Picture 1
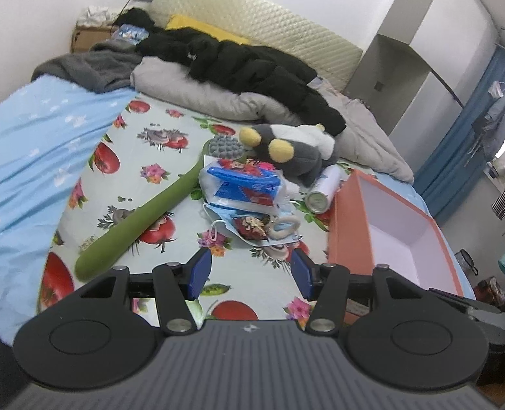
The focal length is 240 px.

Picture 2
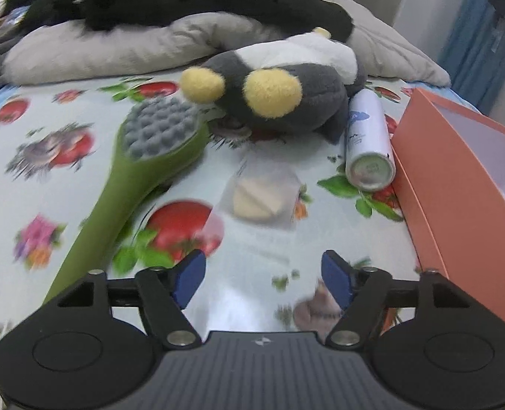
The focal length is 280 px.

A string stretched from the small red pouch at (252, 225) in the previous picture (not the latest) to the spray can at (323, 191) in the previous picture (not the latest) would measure 8.6in.
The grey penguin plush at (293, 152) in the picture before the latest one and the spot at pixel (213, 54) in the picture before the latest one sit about 18.1in from each other.
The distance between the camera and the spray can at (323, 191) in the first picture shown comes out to 21.5in.
